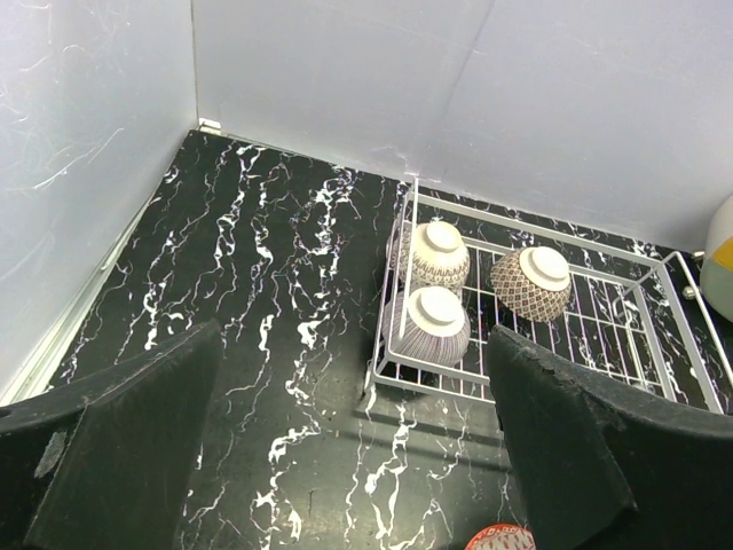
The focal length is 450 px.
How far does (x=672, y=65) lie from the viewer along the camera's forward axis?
0.638 metres

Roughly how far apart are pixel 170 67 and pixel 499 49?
474 mm

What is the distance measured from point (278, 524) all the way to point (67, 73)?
19.02 inches

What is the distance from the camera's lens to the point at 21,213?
419 mm

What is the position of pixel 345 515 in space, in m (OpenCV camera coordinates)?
(-0.013, 0.240, 0.452)

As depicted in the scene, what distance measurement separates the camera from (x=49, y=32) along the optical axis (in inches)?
15.57

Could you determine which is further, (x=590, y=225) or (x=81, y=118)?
(x=590, y=225)

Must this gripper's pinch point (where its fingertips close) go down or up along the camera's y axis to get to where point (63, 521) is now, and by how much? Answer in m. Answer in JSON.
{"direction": "down", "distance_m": 0.021}

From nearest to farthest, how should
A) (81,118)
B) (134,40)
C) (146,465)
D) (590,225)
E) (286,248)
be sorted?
1. (146,465)
2. (81,118)
3. (134,40)
4. (286,248)
5. (590,225)

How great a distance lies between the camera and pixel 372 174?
2.605 ft

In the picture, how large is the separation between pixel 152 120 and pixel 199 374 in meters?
0.600

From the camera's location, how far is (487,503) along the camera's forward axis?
49.2cm

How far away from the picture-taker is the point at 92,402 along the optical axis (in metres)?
0.080

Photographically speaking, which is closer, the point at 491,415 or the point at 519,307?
the point at 491,415

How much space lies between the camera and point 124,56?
20.20 inches

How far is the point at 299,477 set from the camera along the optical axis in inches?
18.28

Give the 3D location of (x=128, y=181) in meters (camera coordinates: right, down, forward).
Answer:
(-0.310, -0.130, 0.602)

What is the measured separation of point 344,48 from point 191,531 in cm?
64.6

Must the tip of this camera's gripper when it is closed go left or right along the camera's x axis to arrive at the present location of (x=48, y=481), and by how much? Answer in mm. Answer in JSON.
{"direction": "left", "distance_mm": 45}

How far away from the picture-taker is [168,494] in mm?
109

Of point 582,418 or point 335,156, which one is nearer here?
point 582,418

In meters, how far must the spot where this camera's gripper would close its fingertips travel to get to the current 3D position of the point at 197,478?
0.377

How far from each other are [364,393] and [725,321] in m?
0.676

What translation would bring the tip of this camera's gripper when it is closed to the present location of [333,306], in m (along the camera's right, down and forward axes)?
(-0.031, 0.019, 0.455)

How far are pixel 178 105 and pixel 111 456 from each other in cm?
71.3

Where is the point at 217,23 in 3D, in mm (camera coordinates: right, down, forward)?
(-209, -377, 658)

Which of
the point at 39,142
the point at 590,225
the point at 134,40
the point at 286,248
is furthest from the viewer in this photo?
the point at 590,225
